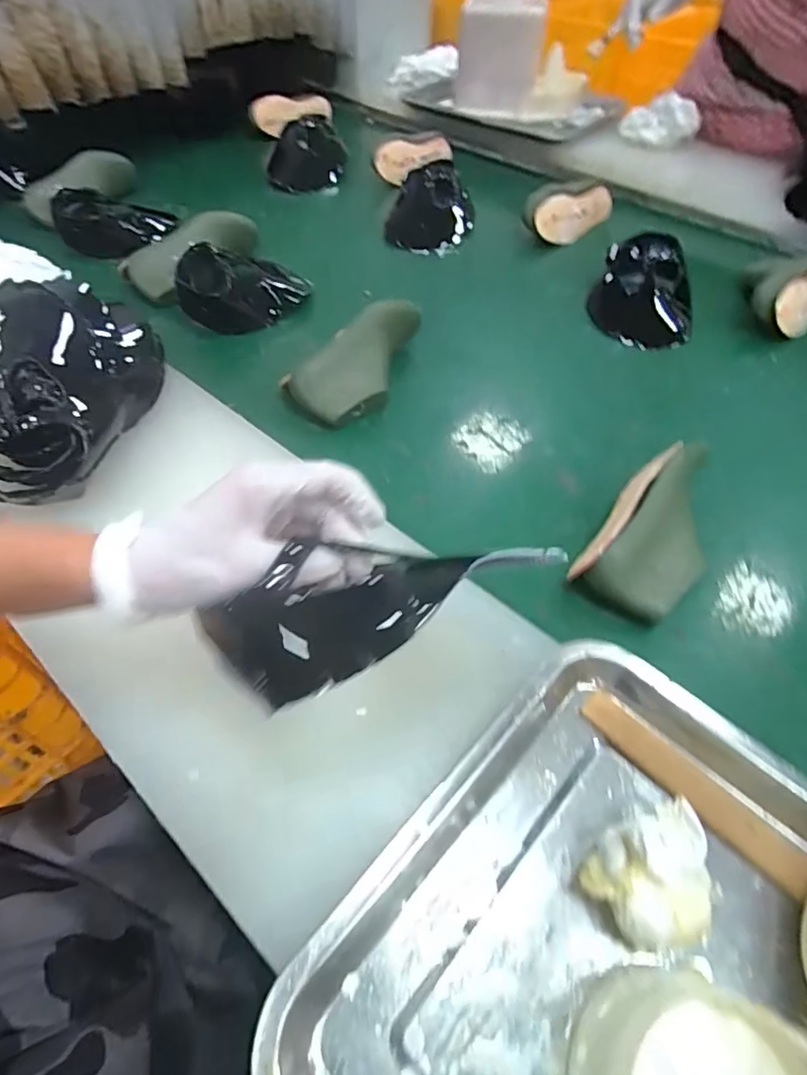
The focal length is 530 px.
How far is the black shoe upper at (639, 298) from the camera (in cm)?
67.7
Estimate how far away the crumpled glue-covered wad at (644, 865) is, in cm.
26.0
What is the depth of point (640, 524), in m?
0.424
